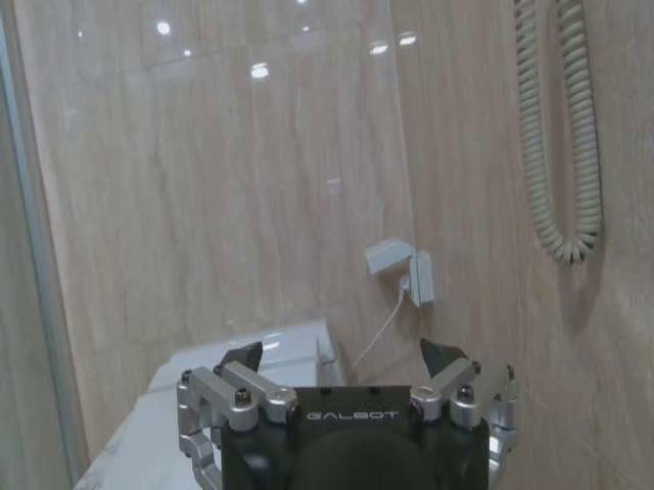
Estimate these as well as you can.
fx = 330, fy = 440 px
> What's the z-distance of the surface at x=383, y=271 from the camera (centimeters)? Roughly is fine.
roughly 93 centimeters
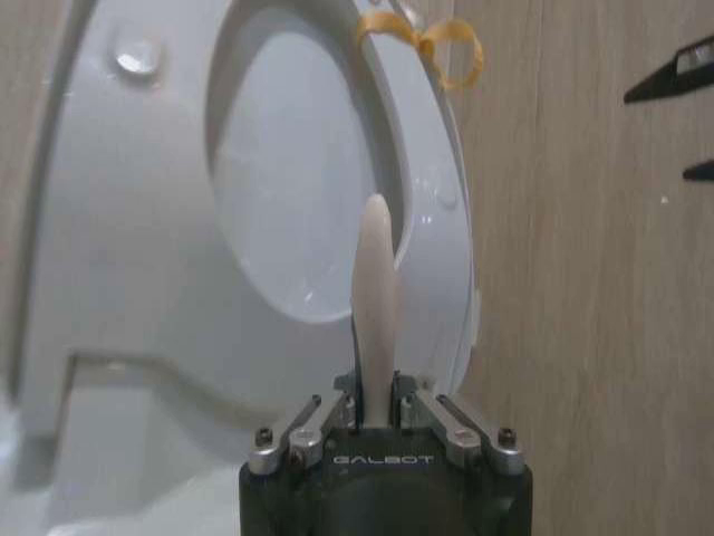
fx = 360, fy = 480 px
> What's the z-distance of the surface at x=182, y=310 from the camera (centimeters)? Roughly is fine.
roughly 26 centimeters
